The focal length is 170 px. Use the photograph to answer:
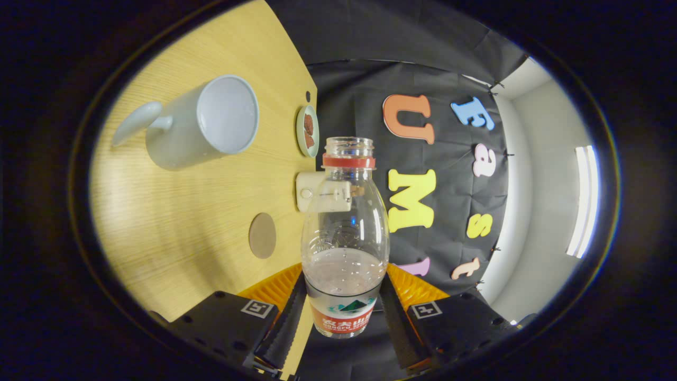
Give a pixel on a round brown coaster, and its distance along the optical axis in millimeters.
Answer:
[262,235], 307 millimeters

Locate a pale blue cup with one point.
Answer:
[204,121]

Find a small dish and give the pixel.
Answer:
(308, 130)

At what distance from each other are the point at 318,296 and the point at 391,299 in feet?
0.160

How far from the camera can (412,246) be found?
91.4 centimetres

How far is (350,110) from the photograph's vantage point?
77.2 centimetres

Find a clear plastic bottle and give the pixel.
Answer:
[346,233]

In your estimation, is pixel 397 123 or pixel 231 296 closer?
pixel 231 296

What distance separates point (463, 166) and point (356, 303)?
110.1cm

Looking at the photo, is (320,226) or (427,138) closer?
(320,226)

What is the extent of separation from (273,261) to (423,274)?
3.344 ft

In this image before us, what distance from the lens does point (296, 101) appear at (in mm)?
470

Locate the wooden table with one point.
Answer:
(201, 211)

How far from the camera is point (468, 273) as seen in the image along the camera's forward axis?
1.006m

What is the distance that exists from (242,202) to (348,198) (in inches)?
9.44

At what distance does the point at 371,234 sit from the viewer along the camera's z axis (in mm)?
96

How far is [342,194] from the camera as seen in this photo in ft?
0.314

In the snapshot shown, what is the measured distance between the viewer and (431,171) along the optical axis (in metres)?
0.858

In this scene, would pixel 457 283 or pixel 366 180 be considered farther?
pixel 457 283

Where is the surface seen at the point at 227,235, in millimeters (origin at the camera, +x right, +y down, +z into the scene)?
(-178, 68, 215)

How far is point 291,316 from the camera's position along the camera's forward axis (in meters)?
0.072

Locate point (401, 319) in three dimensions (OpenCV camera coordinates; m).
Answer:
(0.030, 0.072, 0.063)
